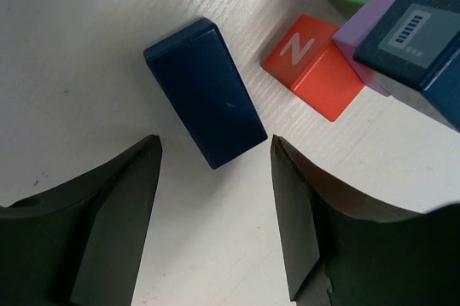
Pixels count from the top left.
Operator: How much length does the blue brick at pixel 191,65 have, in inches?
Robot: 2.3 in
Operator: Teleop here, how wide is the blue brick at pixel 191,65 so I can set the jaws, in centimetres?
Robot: 2.9 cm
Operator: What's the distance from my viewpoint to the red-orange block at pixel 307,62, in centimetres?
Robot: 12.6 cm
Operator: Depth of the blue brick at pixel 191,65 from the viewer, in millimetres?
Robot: 127 mm
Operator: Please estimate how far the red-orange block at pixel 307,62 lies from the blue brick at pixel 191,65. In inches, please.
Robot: 1.7 in
